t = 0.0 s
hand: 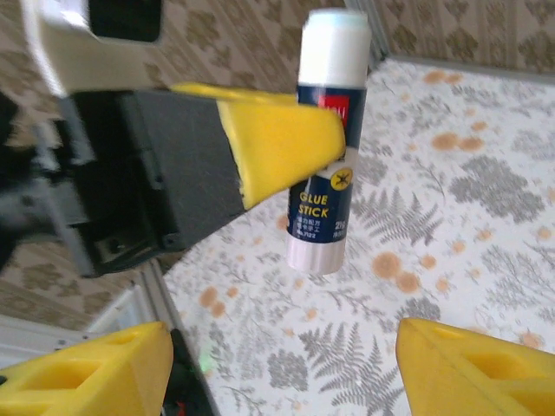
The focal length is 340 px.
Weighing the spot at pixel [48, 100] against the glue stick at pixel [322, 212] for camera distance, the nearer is the glue stick at pixel [322, 212].
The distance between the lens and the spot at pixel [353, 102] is 4.4 inches.
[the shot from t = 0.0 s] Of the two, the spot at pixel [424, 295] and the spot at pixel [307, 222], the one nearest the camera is the spot at pixel [307, 222].
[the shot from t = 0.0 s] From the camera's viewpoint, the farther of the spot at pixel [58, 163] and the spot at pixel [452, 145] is the spot at pixel [452, 145].
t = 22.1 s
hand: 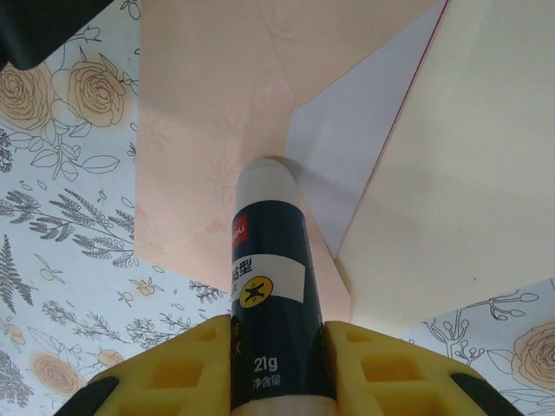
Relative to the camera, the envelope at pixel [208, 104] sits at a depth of 5.0 inches.
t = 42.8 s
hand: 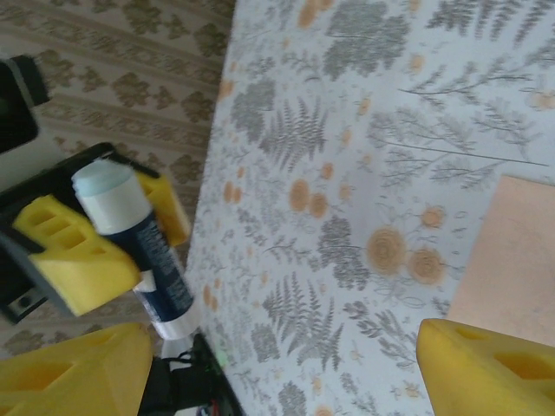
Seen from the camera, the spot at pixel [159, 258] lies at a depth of 6.0 inches.
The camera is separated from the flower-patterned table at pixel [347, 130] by 13.9 inches.
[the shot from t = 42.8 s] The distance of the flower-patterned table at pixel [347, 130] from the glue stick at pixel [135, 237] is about 10.4 inches.
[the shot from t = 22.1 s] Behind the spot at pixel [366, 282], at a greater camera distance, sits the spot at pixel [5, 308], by 2.7 inches.
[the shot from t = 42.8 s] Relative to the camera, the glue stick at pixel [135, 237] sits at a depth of 5.6 inches.
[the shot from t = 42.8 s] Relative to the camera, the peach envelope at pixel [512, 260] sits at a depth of 8.3 inches.
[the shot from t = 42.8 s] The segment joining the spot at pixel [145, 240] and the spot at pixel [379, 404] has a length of 9.9 inches.
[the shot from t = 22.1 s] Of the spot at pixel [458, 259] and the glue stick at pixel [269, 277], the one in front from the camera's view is the glue stick at pixel [269, 277].
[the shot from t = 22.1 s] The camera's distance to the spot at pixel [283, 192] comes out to 4.5 inches.
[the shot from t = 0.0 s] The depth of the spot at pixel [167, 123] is 4.5 inches.
